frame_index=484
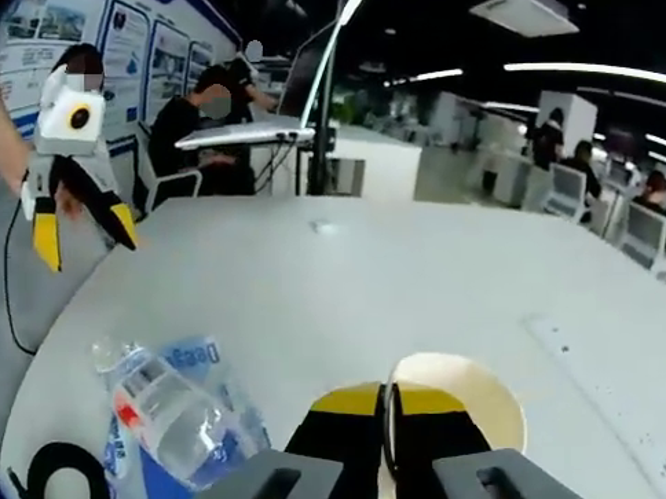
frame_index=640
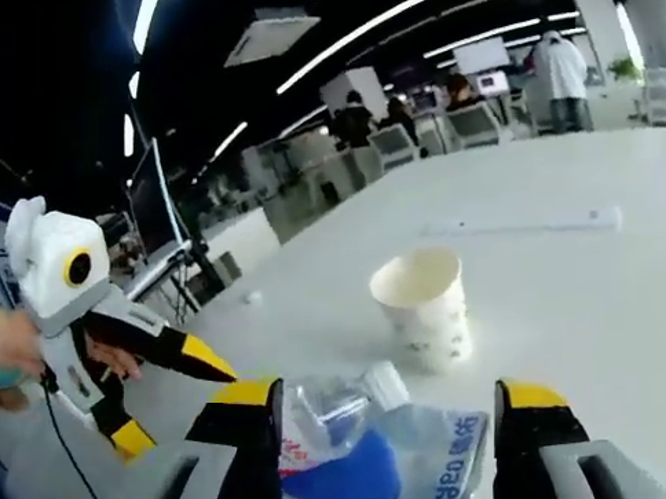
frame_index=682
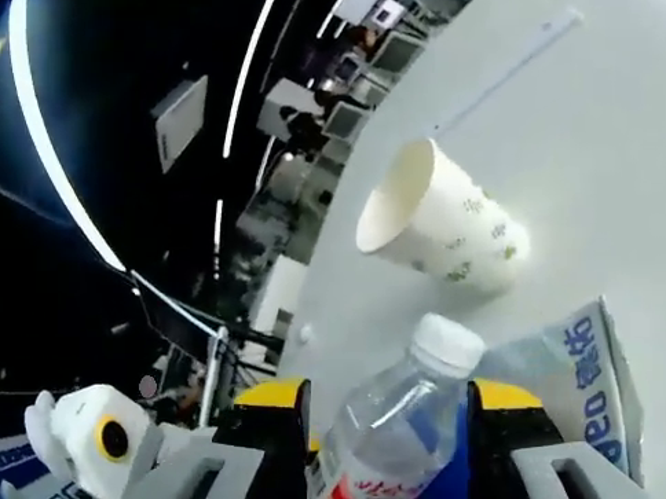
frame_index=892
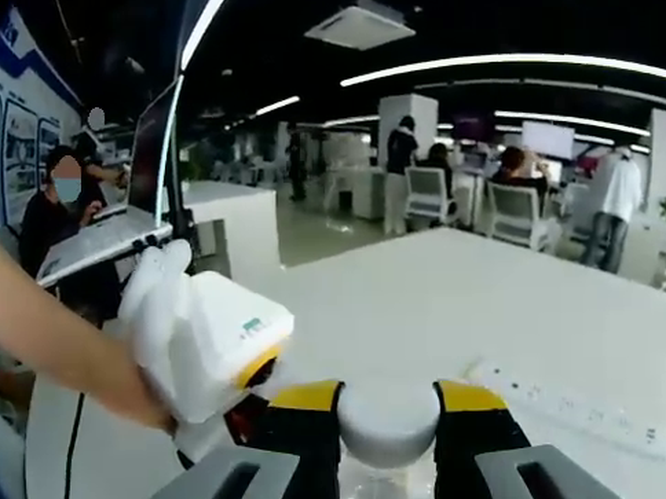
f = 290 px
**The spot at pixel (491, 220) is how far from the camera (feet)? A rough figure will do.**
8 feet

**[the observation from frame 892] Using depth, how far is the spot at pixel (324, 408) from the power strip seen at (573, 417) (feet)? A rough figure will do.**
1 foot

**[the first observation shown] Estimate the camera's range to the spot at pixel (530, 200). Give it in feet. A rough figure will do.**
9 feet

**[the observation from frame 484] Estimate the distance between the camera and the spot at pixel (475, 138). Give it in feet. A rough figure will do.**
14 feet

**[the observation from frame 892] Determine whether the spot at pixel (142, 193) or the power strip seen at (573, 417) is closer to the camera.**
the power strip seen at (573, 417)

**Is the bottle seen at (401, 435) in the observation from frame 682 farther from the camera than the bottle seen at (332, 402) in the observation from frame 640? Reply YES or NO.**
NO

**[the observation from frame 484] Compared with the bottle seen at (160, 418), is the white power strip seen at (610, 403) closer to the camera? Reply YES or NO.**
NO

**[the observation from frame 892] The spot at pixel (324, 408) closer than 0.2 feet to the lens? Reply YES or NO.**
NO

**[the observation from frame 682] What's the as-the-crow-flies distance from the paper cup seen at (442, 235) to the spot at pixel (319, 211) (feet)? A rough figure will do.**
16 feet

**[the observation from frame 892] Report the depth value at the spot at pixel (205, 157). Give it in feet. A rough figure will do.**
15 feet

